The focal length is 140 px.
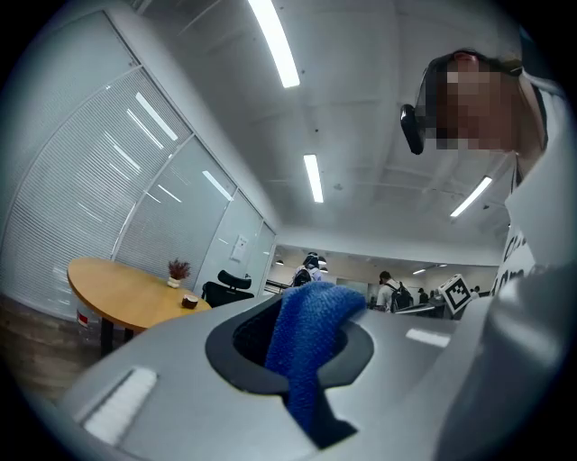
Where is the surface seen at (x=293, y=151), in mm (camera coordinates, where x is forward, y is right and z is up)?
(2693, 191, 1645)

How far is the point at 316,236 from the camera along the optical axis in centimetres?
369.5

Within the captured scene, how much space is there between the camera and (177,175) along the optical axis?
1266 millimetres

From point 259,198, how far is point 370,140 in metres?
2.59

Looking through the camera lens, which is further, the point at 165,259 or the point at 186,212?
the point at 186,212

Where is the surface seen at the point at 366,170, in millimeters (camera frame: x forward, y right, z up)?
(2734, 1894, 1333)

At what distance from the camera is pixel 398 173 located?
246.8 cm

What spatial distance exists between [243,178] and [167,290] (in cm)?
209.7

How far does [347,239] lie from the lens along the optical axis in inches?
133.04

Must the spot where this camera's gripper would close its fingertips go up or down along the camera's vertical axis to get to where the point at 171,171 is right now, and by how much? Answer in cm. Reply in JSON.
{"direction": "up", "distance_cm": 68.6}

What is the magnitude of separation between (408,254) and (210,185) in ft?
14.51

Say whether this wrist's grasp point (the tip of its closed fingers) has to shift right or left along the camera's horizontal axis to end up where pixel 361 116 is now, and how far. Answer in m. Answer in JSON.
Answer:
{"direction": "right", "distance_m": 1.318}

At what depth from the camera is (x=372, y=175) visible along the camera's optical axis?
277.4cm

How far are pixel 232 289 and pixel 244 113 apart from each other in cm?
283.8

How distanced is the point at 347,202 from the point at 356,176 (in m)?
0.99

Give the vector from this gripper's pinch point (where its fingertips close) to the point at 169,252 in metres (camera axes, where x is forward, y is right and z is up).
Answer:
(1.166, -1.335, -0.230)

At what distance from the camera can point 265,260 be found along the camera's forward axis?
355.4cm

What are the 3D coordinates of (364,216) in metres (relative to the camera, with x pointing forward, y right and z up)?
(3.472, 2.237, 0.322)

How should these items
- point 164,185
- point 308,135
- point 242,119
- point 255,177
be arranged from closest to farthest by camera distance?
point 164,185 < point 242,119 < point 308,135 < point 255,177

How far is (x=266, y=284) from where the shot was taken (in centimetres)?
369.6

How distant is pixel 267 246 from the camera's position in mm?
3551

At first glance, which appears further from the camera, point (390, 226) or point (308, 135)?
point (390, 226)

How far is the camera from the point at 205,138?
1.48 meters

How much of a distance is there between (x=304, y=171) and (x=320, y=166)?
408 millimetres

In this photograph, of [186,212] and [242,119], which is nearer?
[186,212]

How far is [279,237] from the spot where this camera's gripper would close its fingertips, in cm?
393.0

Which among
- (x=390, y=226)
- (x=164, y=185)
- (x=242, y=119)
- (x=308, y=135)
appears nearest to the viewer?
(x=164, y=185)
